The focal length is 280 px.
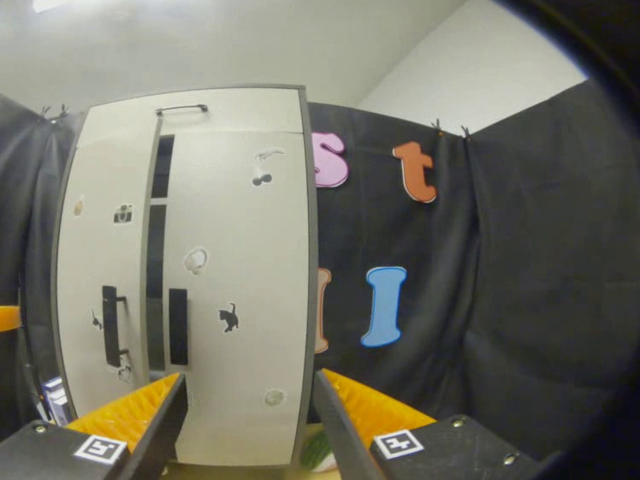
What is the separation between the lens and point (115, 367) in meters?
0.330

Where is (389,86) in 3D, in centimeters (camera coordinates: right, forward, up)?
(64.9, 184.1, 137.2)

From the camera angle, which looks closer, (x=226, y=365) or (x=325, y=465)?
(x=226, y=365)

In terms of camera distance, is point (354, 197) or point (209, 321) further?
point (354, 197)

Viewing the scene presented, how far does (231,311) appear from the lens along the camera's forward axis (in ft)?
1.390

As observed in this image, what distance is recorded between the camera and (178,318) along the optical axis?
39.7cm

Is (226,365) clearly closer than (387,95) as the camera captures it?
Yes

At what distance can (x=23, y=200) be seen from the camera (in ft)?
1.694

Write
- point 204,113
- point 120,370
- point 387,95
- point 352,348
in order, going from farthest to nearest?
point 387,95 > point 352,348 > point 204,113 > point 120,370

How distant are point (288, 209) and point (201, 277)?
0.202 metres

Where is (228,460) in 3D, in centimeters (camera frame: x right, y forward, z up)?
(-15.1, 37.1, -52.4)

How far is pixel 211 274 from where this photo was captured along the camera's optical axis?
425 mm

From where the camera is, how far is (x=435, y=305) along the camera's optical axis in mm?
937

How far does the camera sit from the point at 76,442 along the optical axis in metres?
0.036

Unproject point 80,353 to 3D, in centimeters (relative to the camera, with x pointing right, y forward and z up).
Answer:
(-42.9, 31.6, -23.9)

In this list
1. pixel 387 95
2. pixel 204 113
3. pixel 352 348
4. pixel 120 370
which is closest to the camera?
pixel 120 370

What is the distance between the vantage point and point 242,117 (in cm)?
51.3

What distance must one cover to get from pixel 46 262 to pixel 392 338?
125.7 cm

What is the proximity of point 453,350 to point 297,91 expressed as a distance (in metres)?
1.146

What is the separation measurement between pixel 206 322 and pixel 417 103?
6.038ft

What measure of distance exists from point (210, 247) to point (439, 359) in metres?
1.002

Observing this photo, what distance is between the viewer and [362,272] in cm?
89.4

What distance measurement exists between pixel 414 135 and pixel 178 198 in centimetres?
98.7
